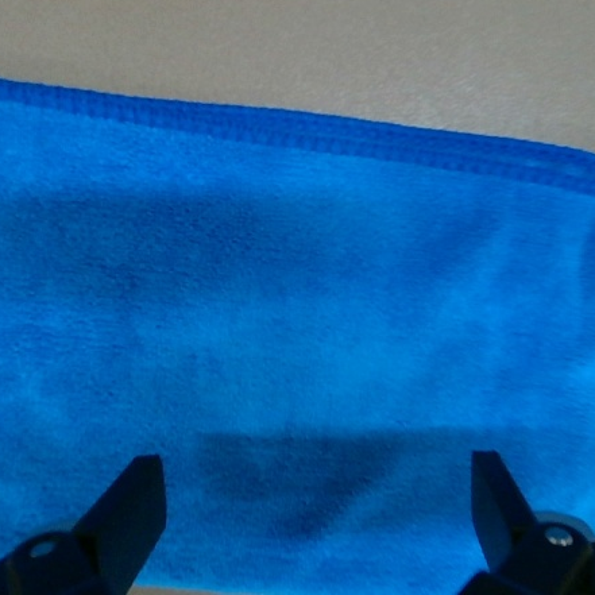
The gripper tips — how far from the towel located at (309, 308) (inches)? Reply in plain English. Straight-line range from the fingertips to the towel located at (309, 308): 2in.
